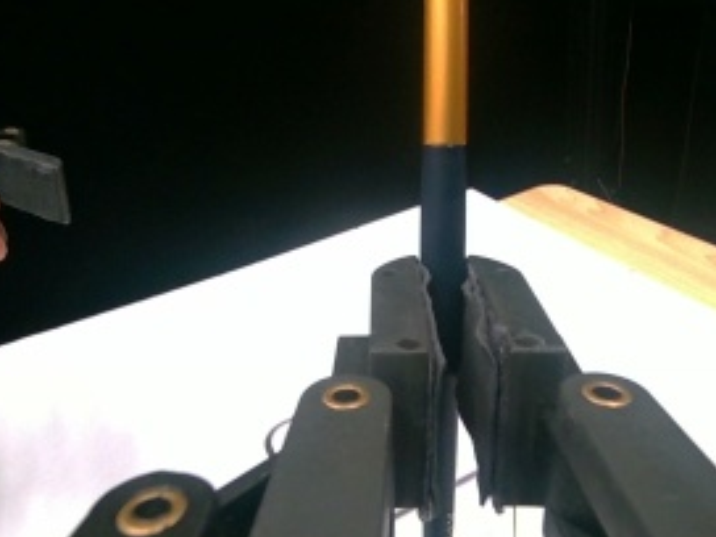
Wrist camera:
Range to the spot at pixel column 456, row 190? Approximately 0.085 metres.
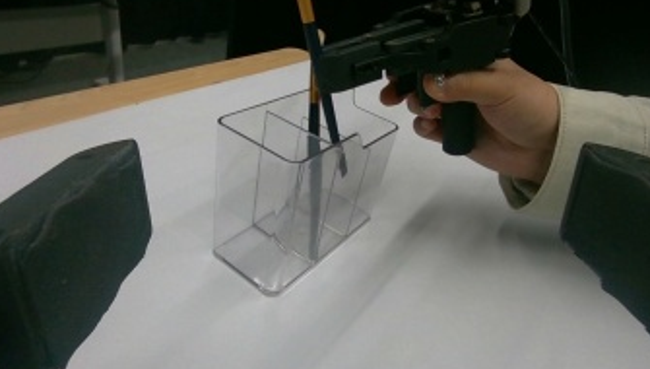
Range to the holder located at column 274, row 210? Approximately 0.239 metres.
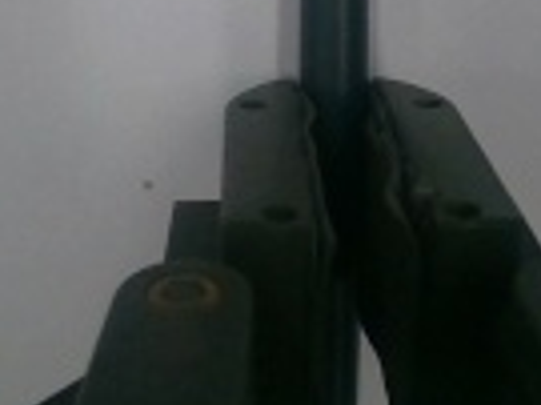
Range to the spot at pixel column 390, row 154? Approximately 0.082 metres.
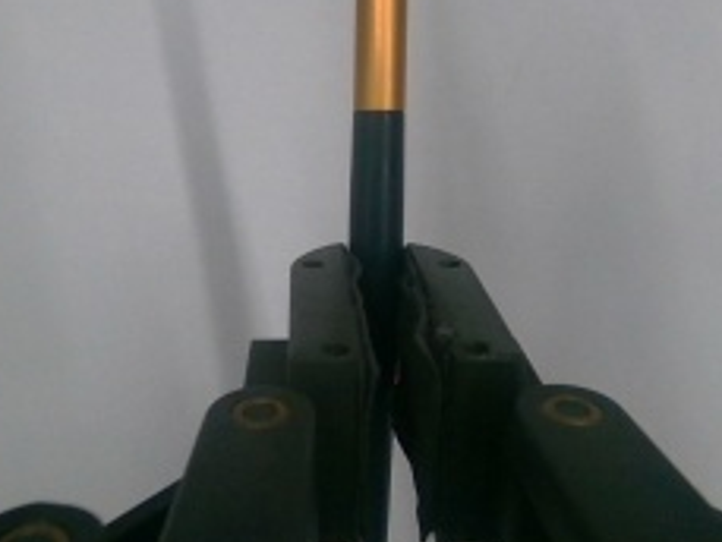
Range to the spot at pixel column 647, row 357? Approximately 0.170 metres.
